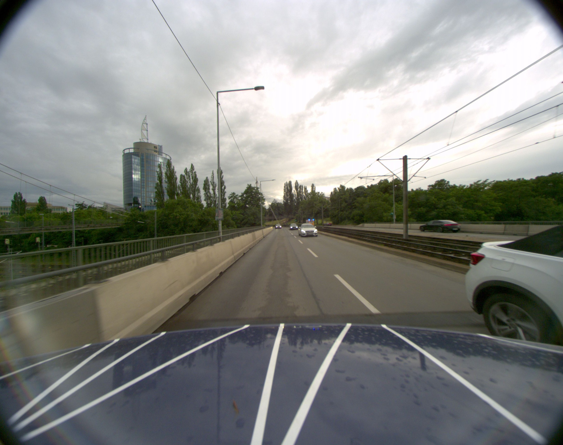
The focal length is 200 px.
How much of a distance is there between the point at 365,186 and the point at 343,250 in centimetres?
7394

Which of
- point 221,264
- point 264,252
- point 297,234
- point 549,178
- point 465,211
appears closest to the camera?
point 221,264

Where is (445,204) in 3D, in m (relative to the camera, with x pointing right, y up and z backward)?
(37.37, 4.57, -45.31)

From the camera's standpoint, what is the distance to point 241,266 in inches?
312

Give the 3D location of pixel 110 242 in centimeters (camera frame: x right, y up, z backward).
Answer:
(-4827, -493, -5553)

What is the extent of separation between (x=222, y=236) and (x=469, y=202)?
58822 mm

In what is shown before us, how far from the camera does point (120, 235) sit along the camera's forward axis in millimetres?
53156

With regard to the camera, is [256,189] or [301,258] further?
[256,189]

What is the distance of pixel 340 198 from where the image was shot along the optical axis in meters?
75.2

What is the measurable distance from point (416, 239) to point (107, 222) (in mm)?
74064

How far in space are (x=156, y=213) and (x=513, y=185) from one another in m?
90.0

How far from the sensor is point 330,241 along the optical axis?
1640cm

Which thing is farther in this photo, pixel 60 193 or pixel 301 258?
pixel 60 193

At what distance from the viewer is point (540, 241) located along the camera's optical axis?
2.10 meters

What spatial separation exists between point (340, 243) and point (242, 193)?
69450 millimetres

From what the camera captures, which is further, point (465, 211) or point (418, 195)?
point (418, 195)

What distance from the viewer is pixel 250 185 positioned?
76.3 meters

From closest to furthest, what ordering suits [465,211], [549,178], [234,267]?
[234,267]
[465,211]
[549,178]

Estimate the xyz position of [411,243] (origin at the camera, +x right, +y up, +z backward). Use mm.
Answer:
(9068, -1346, -13859)

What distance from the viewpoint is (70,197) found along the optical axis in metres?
46.1

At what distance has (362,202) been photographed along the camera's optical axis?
211 feet

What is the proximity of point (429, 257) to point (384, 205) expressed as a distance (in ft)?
178

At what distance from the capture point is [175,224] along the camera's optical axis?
178 ft
